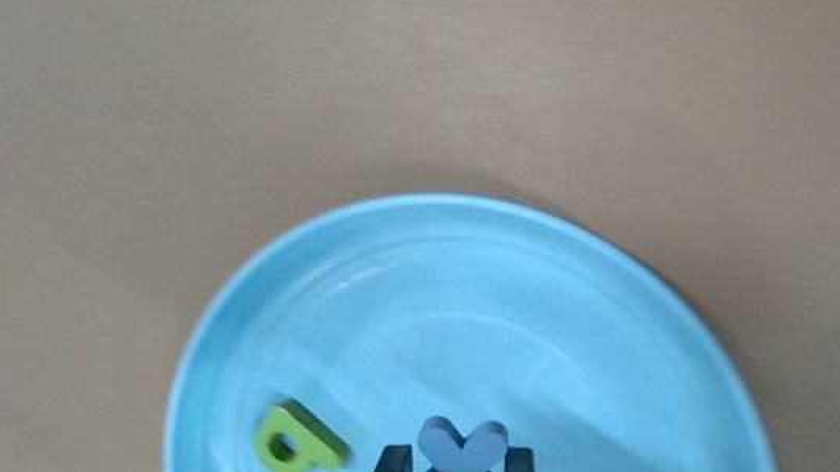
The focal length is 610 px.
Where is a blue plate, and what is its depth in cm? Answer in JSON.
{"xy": [397, 310], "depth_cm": 20.7}
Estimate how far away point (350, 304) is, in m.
0.209
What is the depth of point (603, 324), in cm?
19.0
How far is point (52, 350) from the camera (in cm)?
24.8
